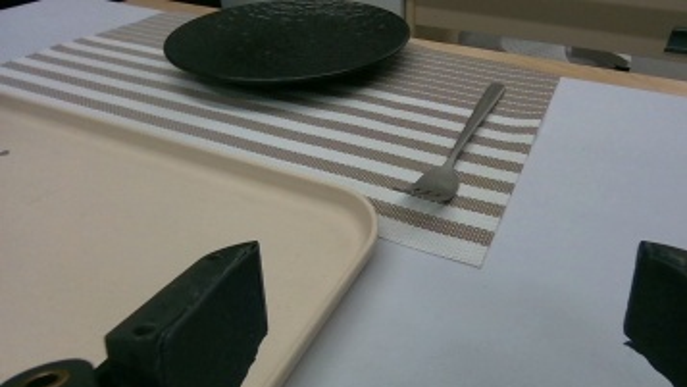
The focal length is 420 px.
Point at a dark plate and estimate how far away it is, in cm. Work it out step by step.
Position in the image: (279, 41)
Edge pixels: (166, 42), (405, 42)
Size in pixels = 405 - 166 = 239 px
Physical size ≈ 19.9 cm
Distance from the camera = focal length * physical size / size in pixels = 420 * 19.9 / 239 = 35.0 cm
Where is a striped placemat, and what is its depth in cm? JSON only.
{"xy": [360, 129], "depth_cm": 28.5}
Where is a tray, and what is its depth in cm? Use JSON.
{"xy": [126, 201], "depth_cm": 22.3}
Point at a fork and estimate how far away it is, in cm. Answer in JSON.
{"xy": [433, 187], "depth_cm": 23.6}
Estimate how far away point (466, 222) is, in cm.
21.7
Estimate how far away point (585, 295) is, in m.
0.18
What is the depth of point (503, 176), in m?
0.25
